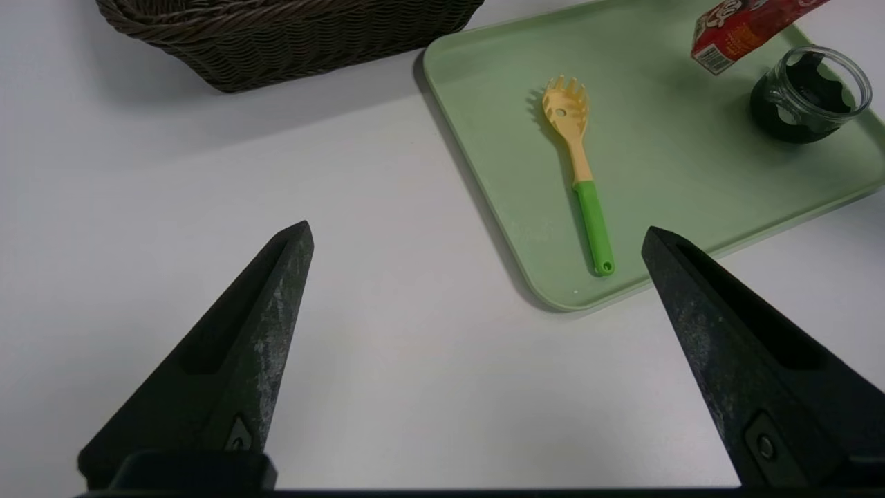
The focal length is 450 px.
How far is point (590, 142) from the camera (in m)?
0.38
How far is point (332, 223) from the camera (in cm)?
33.4
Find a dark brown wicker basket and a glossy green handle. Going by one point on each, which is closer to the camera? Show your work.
Dark brown wicker basket: at (253, 43), depth ≈ 31.3 cm
Glossy green handle: at (585, 187), depth ≈ 34.7 cm
Depths: 31.3 < 34.7
Answer: dark brown wicker basket
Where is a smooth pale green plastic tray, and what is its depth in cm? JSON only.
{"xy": [699, 178], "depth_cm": 37.7}
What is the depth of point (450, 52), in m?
0.40
